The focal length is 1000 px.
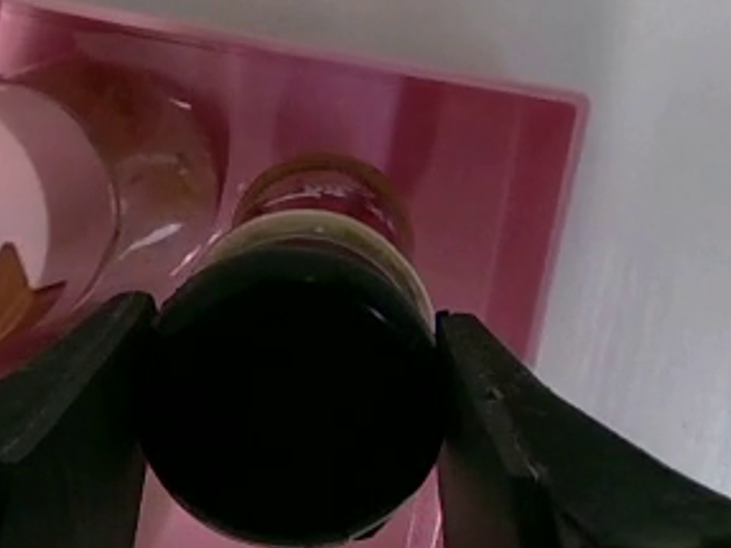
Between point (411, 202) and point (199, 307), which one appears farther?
point (411, 202)

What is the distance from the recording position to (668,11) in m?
0.258

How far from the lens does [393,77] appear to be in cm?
26.0

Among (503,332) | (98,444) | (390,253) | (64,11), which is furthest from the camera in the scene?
(503,332)

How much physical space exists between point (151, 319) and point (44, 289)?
3.4 centimetres

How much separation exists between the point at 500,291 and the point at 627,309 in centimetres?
4.0

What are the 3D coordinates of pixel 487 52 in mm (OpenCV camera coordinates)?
(32, -58, 261)

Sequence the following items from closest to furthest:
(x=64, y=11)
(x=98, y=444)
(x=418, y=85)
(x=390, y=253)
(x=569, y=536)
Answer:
(x=569, y=536), (x=98, y=444), (x=390, y=253), (x=64, y=11), (x=418, y=85)

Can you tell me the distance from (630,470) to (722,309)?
0.642 ft

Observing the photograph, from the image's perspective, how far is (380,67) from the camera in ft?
0.635

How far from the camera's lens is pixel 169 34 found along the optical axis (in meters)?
0.198

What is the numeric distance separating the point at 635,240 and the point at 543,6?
6.6 centimetres

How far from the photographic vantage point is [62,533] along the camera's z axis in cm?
10.0

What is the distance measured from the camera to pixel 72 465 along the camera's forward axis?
102 millimetres

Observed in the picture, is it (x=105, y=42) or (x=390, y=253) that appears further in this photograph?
(x=105, y=42)

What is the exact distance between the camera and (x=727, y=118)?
0.262m

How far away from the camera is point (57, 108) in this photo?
18.1 cm

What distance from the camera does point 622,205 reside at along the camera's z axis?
0.266 m

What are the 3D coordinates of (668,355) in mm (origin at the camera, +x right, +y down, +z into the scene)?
(81, 21, 272)

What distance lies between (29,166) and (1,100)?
0.60 inches

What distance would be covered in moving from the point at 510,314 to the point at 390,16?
88mm

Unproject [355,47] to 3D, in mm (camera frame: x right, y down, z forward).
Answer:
(-3, -60, 262)

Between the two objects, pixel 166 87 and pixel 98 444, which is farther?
pixel 166 87
